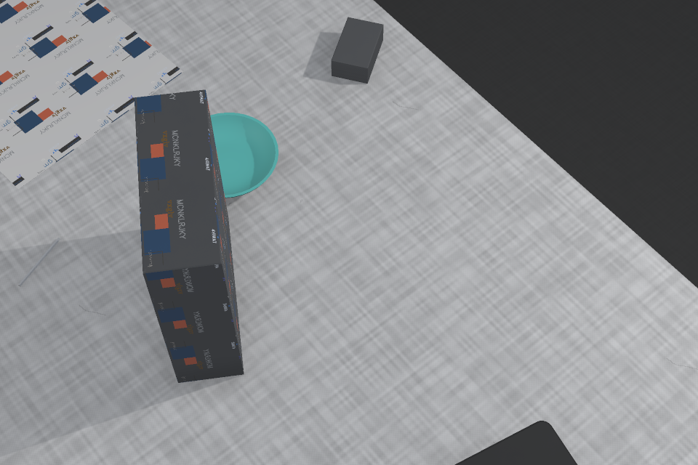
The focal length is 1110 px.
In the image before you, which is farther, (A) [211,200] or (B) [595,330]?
(B) [595,330]

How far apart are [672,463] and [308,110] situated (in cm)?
48.9

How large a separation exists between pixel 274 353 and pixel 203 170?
0.207m

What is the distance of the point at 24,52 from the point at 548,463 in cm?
68.5

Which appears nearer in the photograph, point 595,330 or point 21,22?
point 595,330

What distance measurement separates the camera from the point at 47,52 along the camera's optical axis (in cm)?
117.5

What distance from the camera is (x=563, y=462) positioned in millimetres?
918

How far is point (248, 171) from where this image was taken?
3.565 feet

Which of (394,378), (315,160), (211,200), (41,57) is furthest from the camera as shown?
(41,57)

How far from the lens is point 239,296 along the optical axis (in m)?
1.017

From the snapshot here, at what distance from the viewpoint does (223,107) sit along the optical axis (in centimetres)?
113.5

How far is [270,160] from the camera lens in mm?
1083

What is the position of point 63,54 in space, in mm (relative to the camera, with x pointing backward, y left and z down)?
(-1173, 301, -188)

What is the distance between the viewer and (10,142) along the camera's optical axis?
111.1 centimetres

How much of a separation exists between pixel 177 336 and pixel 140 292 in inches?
5.36

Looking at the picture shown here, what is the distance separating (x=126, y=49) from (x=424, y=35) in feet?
4.302

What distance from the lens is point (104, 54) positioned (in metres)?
1.173

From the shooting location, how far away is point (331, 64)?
1.164 meters

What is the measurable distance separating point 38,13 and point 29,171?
0.211 metres

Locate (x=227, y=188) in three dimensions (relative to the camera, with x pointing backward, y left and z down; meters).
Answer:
(-1.075, 0.117, -0.043)

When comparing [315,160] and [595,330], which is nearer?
[595,330]

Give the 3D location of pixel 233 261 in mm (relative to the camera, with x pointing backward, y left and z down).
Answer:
(-1037, 108, 27)

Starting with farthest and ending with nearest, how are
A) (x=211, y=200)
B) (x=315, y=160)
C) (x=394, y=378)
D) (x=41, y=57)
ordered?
1. (x=41, y=57)
2. (x=315, y=160)
3. (x=394, y=378)
4. (x=211, y=200)
